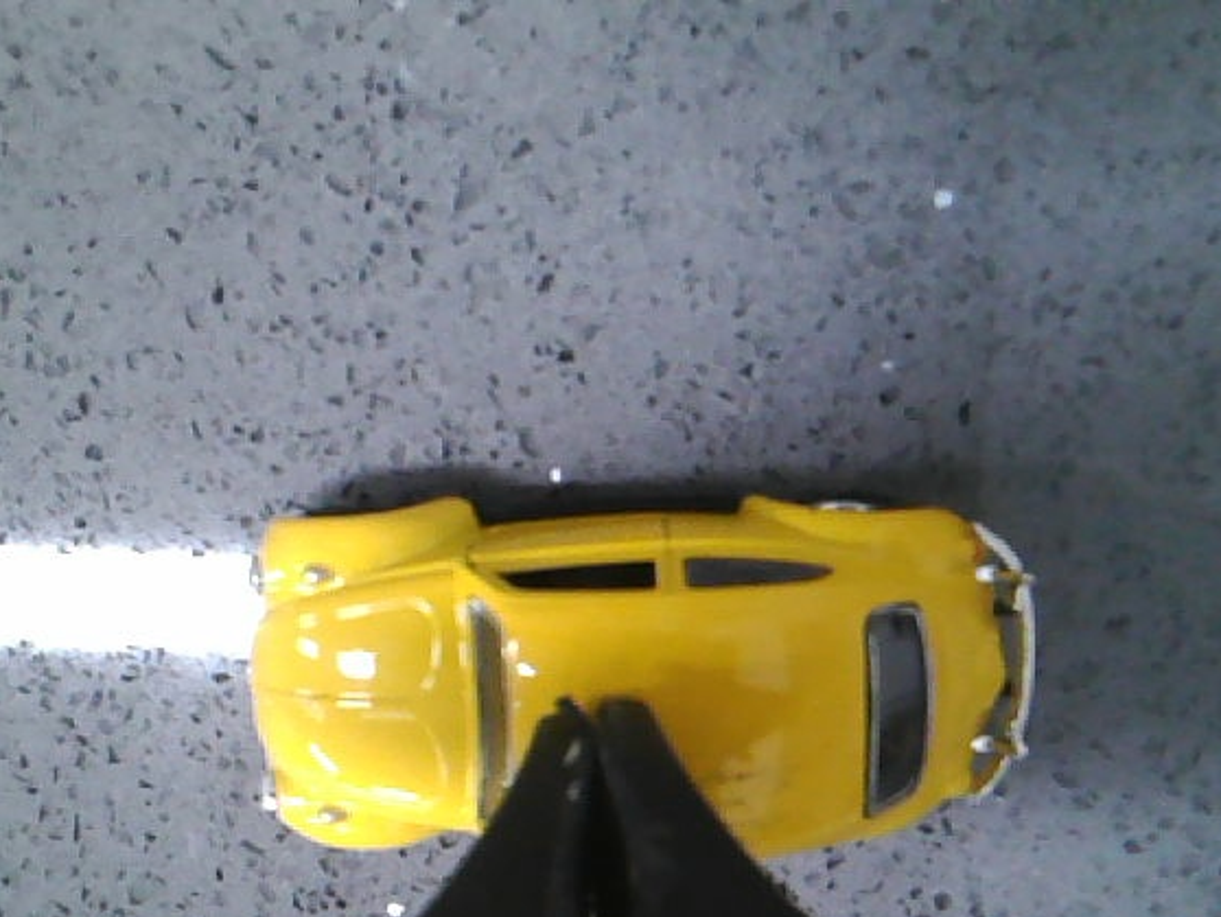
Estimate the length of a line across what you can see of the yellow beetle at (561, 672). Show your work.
Real size ~ 10.2 cm
Opposite edges: (252, 666), (1031, 683)
Apparent size = sqrt((1031 - 252)**2 + (683 - 666)**2) = 779 px
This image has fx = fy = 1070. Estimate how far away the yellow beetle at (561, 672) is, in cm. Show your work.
Depth = focal length * real size / apparent size = 1070 * 10.2 / 779 = 14.0 cm
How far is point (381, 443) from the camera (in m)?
0.16
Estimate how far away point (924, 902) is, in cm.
17.1
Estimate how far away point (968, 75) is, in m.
0.15
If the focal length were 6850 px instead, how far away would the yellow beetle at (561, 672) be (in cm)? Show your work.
Depth = focal length * real size / apparent size = 6850 * 10.2 / 779 = 89.7 cm
